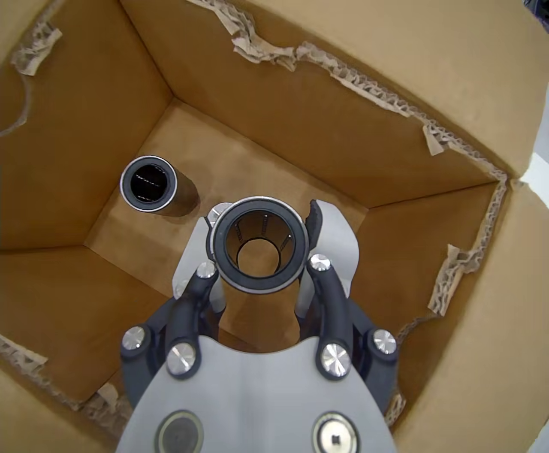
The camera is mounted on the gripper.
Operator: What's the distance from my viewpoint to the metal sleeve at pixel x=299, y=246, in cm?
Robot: roughly 9.5 cm
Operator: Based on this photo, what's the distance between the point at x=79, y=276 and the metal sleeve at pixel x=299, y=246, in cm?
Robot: roughly 21.5 cm
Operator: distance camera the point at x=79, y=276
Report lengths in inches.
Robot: roughly 7.3 in
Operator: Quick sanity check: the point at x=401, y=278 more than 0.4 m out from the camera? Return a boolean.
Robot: false
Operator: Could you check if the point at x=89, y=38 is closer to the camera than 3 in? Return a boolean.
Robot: false
